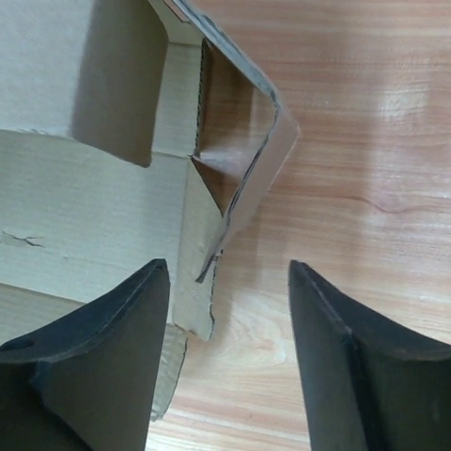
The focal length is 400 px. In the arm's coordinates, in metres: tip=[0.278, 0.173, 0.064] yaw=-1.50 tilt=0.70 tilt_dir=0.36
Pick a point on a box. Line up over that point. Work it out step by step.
Box: at (4, 218)
Spot straight below the gripper: (242, 240)
Offset right in the image ≈ -0.135 m
Offset up in the image ≈ 0.007 m
Image right, in the arm's axes = (cos(yaw), sin(yaw)) = (cos(-1.50), sin(-1.50)) = (0.071, -0.997)
Image up, in the arm's axes = (-sin(yaw), cos(yaw)) = (0.997, 0.071)
Move = offset right × image right + offset up × image up = -0.135 × (0.071, -0.997) + 0.007 × (0.997, 0.071) = (-0.003, 0.135) m
Target = tip + move = (0.278, 0.173) + (-0.003, 0.135) = (0.275, 0.308) m
Length of the move = √((-0.003)² + 0.135²) = 0.135 m
Lined up before the move (within 0.02 m)? 0.135 ≥ 0.02, so no
